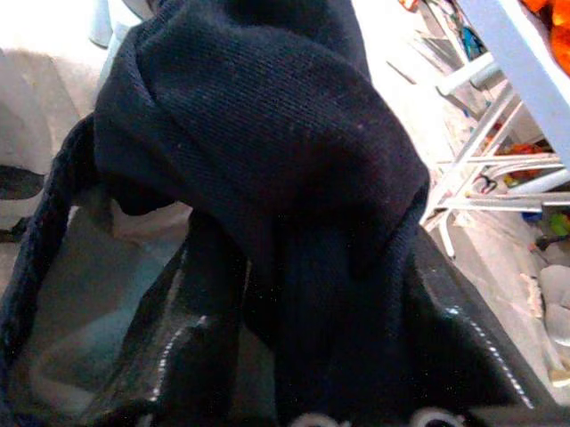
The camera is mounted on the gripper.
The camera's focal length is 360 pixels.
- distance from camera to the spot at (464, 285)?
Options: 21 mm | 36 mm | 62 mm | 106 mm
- 62 mm
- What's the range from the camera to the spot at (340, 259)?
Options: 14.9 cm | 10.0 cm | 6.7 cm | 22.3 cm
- 6.7 cm
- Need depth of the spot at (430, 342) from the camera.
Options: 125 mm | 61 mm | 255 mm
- 61 mm
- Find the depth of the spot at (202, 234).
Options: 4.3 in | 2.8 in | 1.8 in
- 2.8 in
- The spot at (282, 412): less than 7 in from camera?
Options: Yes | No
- Yes
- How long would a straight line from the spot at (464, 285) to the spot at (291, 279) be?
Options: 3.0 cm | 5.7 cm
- 3.0 cm
